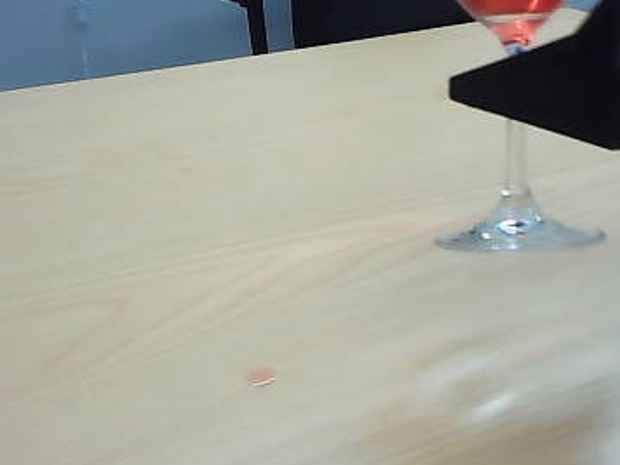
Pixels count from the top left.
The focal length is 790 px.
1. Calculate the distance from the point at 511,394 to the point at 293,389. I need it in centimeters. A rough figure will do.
10
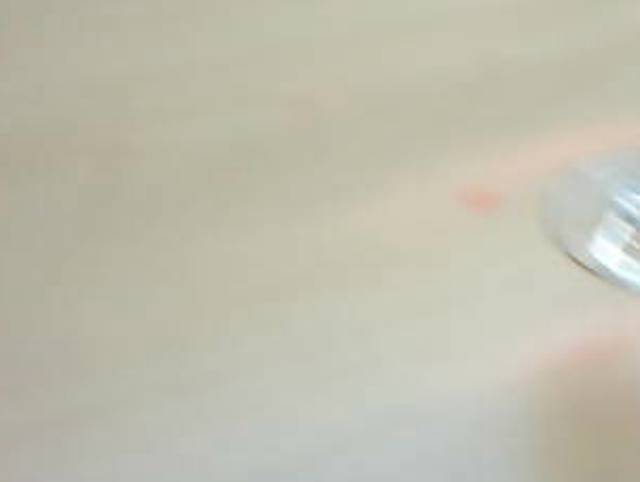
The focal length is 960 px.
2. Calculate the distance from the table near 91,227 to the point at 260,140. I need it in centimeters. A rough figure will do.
7
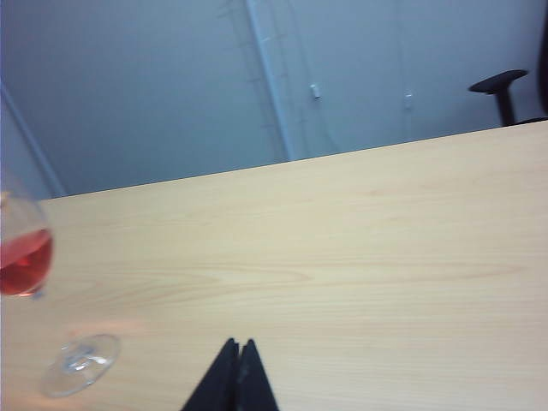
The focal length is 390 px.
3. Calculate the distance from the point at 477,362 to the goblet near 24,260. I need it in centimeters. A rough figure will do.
34
